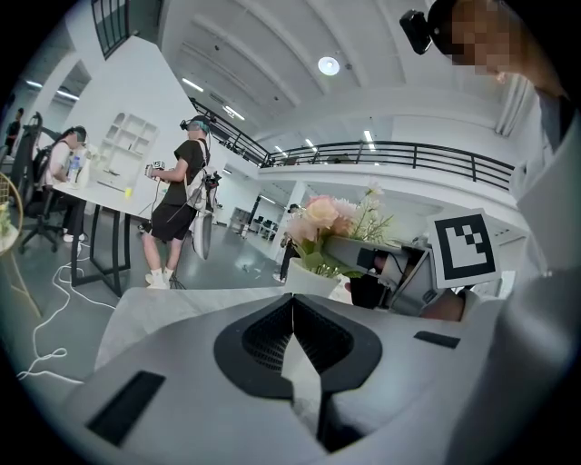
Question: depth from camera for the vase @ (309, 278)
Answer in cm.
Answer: ~16 centimeters

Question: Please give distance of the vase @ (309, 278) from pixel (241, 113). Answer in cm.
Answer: ~875 centimeters

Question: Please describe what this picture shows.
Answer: The picture shows a wide-angle view from a gripper in a bright, open indoor space, with flowers and a fiducial marker nearby and people working in the background.

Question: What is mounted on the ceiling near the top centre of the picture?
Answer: A round light

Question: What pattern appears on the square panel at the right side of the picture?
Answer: A black-and-white blocky marker pattern

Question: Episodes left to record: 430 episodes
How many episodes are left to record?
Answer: There are 430 episodes left to record.

